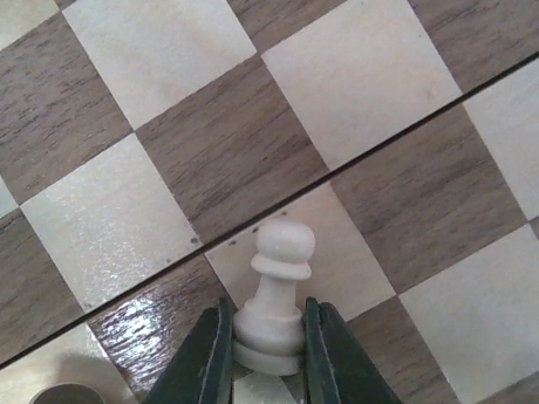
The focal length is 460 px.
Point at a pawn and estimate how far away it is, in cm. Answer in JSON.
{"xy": [267, 327], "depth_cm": 8.4}
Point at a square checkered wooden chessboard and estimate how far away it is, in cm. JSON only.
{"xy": [393, 69], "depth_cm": 9.2}
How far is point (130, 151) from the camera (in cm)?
9.7
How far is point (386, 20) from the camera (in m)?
0.091
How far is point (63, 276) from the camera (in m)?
0.100
